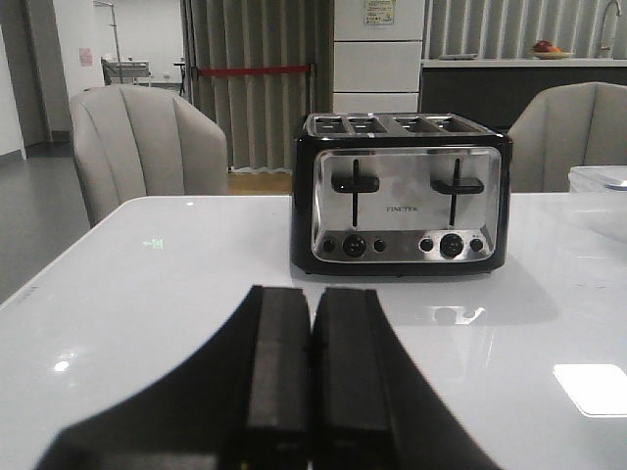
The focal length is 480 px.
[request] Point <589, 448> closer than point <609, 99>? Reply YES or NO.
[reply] YES
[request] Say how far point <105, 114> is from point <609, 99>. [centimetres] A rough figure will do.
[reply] about 160 cm
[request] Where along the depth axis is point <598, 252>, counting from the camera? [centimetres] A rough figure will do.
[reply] about 67 cm
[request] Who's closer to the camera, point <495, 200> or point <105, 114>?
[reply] point <495, 200>
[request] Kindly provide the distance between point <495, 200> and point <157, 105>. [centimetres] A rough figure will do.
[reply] about 127 cm
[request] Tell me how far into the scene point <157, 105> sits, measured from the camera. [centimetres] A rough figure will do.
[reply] about 155 cm
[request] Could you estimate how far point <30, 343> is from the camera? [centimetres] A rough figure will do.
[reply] about 46 cm
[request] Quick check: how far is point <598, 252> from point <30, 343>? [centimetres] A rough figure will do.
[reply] about 70 cm
